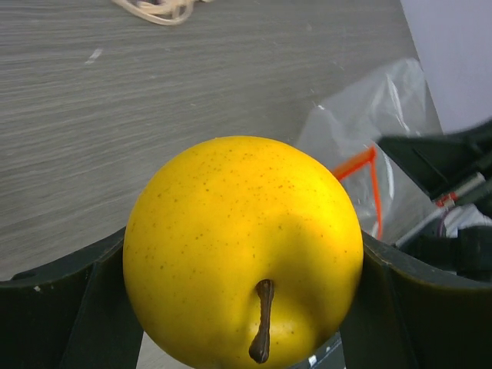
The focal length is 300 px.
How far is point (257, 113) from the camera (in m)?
0.412
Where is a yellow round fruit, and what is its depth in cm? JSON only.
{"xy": [242, 250], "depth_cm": 7.9}
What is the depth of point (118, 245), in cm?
10.0
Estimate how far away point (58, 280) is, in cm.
6.6
